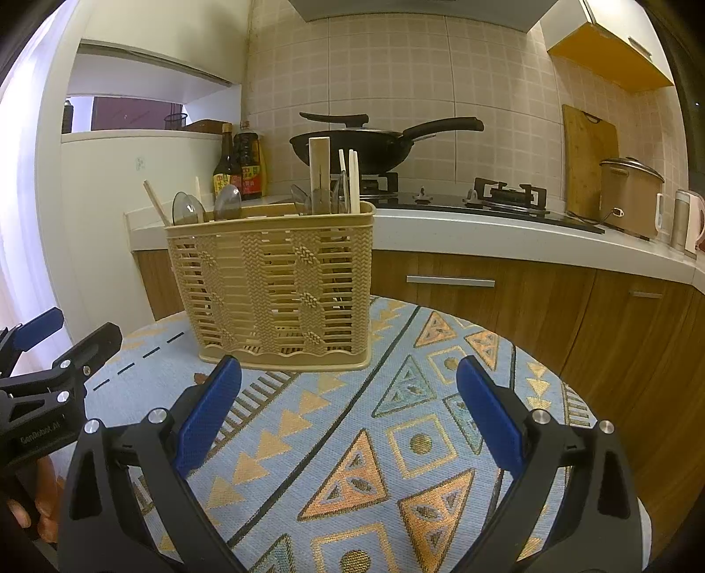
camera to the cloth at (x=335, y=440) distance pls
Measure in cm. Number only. 17.6
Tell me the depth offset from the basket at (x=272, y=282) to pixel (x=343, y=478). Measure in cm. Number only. -6.5
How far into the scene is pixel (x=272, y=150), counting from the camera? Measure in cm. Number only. 92.4
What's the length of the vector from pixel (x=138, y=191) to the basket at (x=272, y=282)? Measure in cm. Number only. 58.6
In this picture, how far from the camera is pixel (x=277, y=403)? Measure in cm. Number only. 20.9
